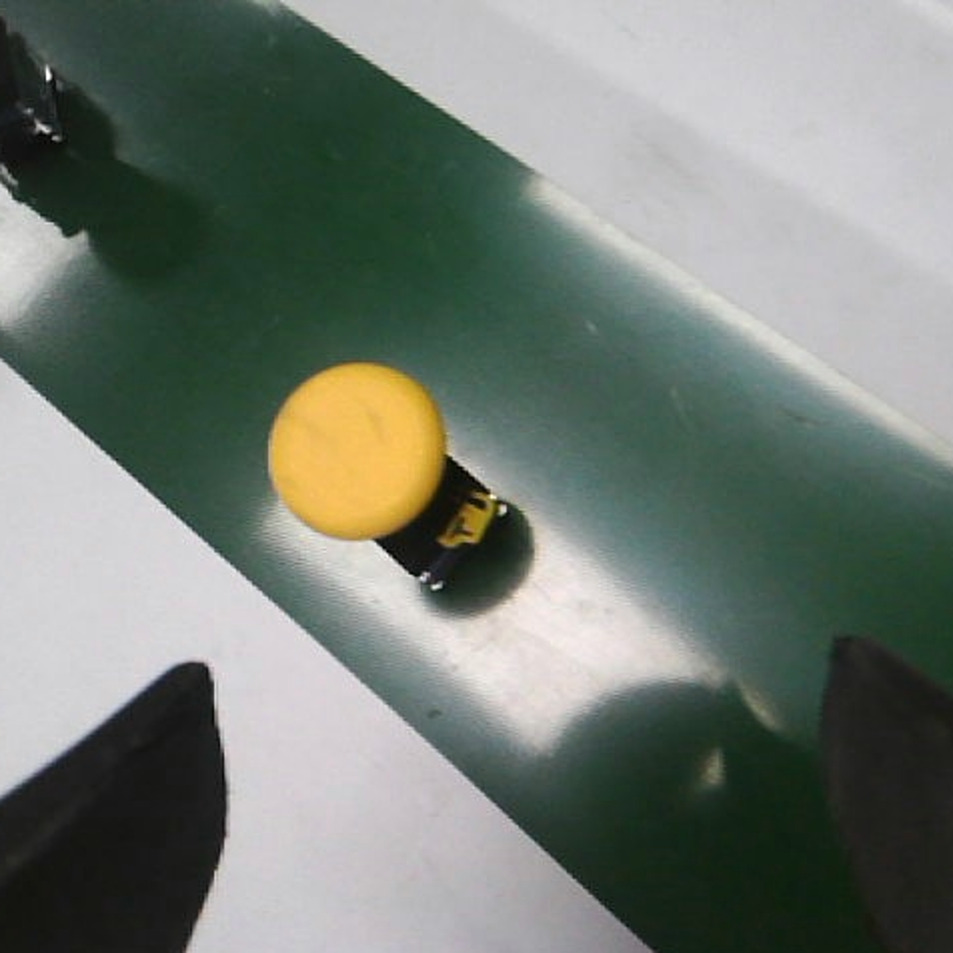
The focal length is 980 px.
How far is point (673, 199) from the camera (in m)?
0.364
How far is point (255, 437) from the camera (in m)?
0.291
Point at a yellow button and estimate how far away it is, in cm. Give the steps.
Position in the image: (355, 439)
Edge pixels: (318, 530), (398, 370)
Apparent size = √((398 - 318)² + (530 - 370)²) = 179 px
Real size ≈ 3.0 cm
Depth = focal length · real size / apparent size = 980 · 3.0 / 179 = 16.4 cm
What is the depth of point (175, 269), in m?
0.310
